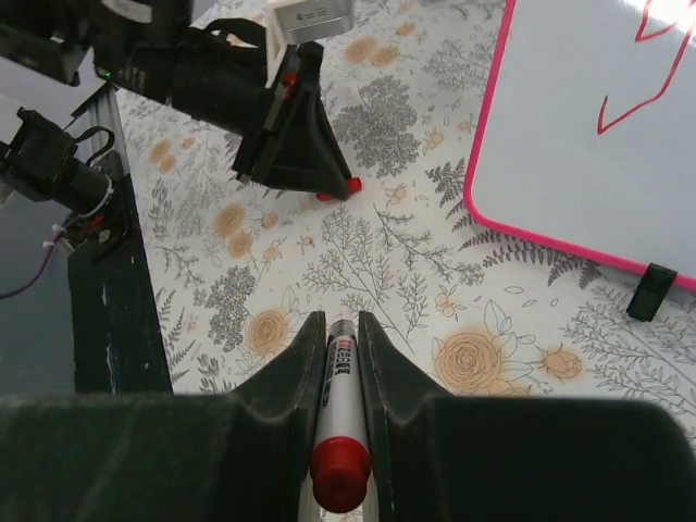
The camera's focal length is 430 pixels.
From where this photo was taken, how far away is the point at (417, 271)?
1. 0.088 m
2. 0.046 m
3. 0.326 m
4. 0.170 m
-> 3
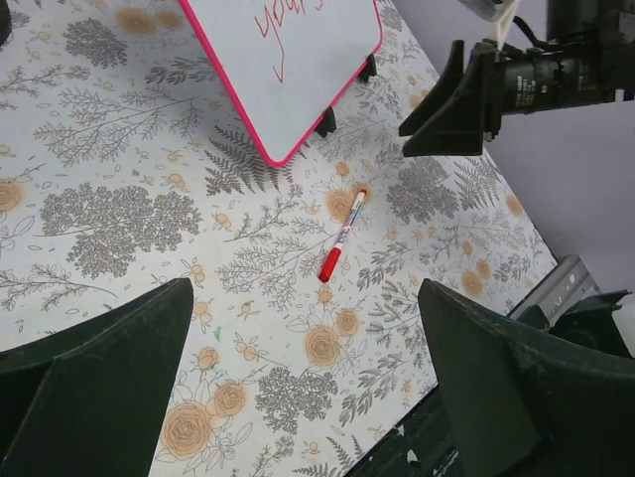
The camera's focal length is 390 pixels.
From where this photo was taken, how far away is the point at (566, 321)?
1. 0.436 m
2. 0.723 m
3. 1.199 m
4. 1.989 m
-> 1
